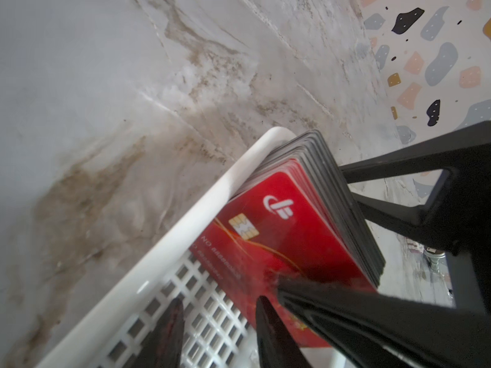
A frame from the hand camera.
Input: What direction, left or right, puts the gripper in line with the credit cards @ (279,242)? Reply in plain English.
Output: The credit cards @ (279,242) lies to the gripper's right.
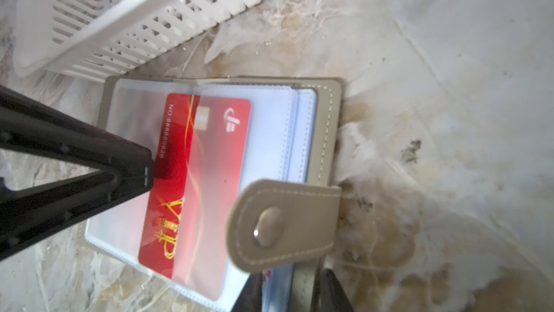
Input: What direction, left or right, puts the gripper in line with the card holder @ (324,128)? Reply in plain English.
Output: The card holder @ (324,128) lies to the gripper's right.
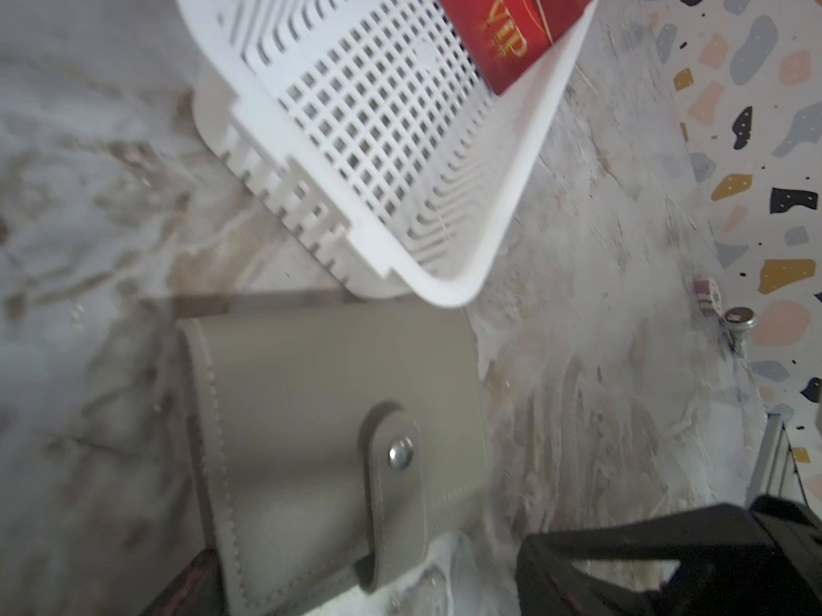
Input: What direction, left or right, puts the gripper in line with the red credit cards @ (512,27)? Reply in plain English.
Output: The red credit cards @ (512,27) lies to the gripper's right.
